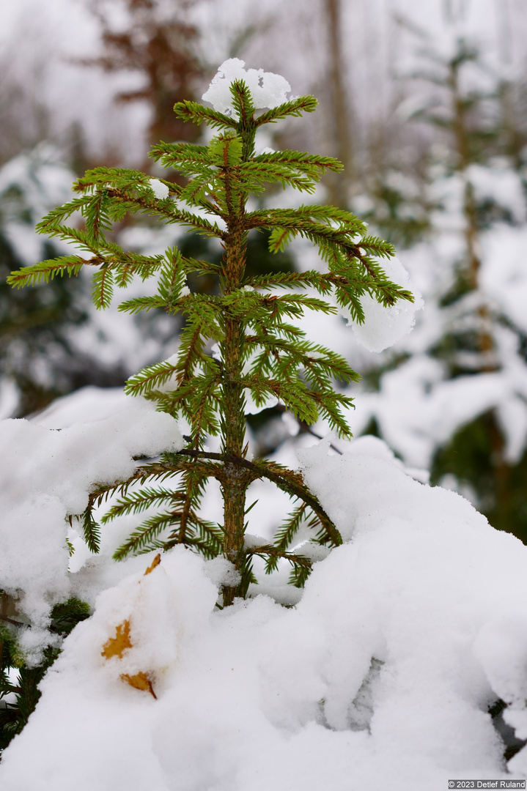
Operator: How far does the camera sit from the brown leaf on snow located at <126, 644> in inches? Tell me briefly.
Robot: The camera is 13.7 in from the brown leaf on snow located at <126, 644>.
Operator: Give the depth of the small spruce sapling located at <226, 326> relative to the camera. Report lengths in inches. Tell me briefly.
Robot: 16.9 in from the camera.
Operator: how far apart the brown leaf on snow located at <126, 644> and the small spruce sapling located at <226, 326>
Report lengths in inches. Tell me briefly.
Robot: 8.1 in or so.
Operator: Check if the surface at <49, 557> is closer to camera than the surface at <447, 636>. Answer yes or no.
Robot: No
